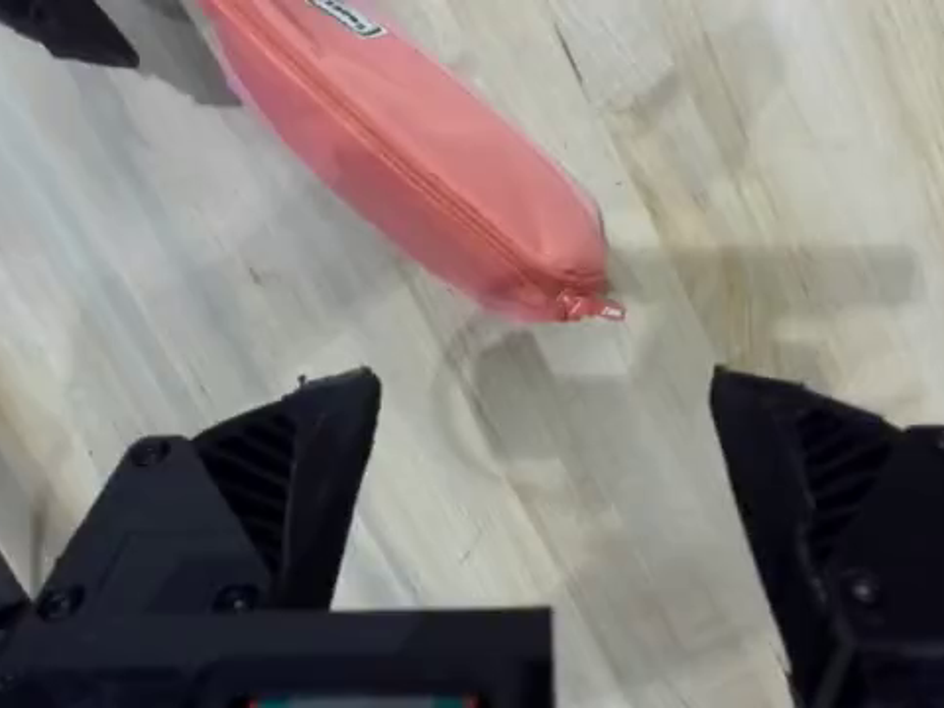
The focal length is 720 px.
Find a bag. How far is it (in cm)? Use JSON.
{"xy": [408, 146], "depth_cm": 30.7}
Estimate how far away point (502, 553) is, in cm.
42.3
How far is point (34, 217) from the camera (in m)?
0.411
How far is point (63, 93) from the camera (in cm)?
39.7
